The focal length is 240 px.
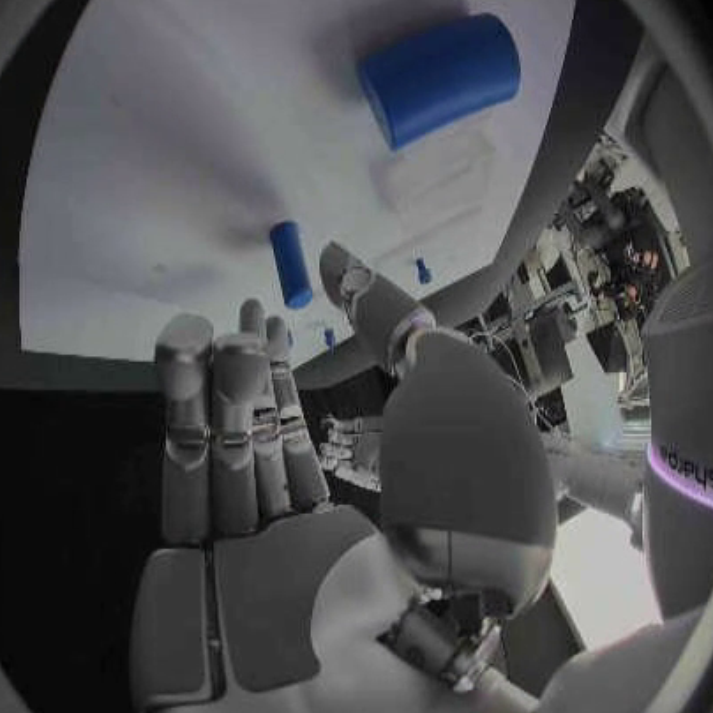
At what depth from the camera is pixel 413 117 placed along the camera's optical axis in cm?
6.9

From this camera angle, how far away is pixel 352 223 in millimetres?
160

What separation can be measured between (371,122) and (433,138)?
4.2 cm

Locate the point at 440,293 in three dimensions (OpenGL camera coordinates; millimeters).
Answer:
(143, 86, -388)

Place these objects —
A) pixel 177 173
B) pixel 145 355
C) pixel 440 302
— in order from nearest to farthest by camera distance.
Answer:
pixel 177 173 → pixel 145 355 → pixel 440 302

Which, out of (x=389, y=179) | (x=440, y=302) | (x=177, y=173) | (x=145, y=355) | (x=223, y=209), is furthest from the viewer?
(x=440, y=302)

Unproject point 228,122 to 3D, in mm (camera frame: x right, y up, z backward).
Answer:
(-48, 76, -68)

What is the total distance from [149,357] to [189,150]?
202 millimetres

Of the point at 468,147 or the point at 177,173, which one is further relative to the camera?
the point at 468,147

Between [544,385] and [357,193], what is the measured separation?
143.4cm

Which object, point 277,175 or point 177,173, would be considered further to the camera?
point 277,175

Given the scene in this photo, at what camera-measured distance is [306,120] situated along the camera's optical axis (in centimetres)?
8.5

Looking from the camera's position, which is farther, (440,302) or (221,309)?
(440,302)

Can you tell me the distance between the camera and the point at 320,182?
0.391 feet

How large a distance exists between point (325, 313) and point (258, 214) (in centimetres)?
16.3

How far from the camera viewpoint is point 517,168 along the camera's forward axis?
0.501 ft

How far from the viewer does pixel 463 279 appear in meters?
0.362

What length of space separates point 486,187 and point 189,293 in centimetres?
23.9

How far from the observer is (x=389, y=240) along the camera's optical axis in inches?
7.72

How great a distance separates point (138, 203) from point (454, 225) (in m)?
0.227

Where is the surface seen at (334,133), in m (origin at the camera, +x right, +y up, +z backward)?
(-0.009, 0.087, -0.096)

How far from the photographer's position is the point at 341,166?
0.115 m

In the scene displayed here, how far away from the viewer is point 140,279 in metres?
0.099
